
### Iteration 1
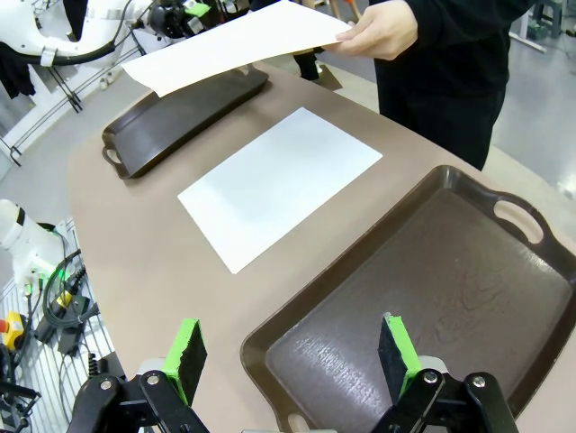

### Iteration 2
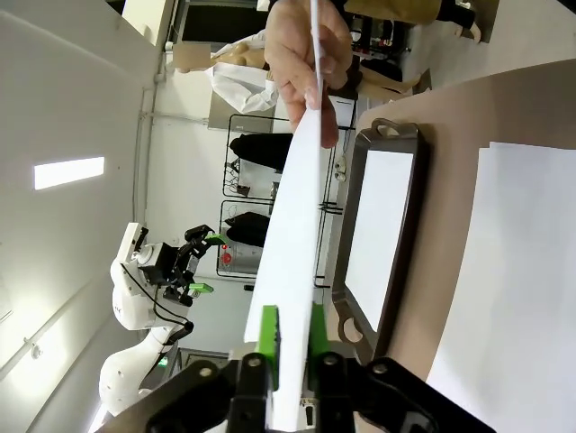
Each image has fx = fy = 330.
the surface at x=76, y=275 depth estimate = 102.0 inches
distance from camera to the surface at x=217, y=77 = 75.2 inches
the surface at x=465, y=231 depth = 12.7 inches
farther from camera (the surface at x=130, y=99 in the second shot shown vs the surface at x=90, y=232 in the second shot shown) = the surface at x=130, y=99 in the second shot shown
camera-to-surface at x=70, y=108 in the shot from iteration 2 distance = 86.5 inches
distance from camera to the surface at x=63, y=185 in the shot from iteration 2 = 90.0 inches
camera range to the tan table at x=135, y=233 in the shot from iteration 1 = 21.4 inches
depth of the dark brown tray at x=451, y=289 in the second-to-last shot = 14.1 inches
